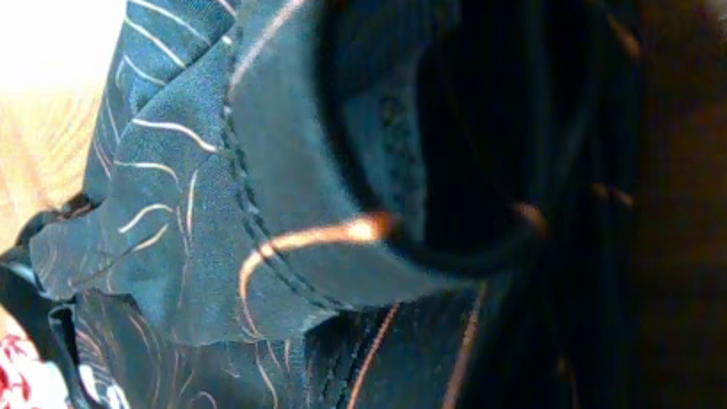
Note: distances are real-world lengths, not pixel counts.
direct distance pixel (x=557, y=100)–pixel (x=363, y=130):
2.1 cm
pixel (x=445, y=157) depth from viewpoint:
6.1 cm
pixel (x=391, y=104) depth from viewpoint:
6.2 cm
estimated depth of pixel (x=557, y=100):
6.2 cm
camera-to-pixel (x=527, y=102) distance:
6.2 cm
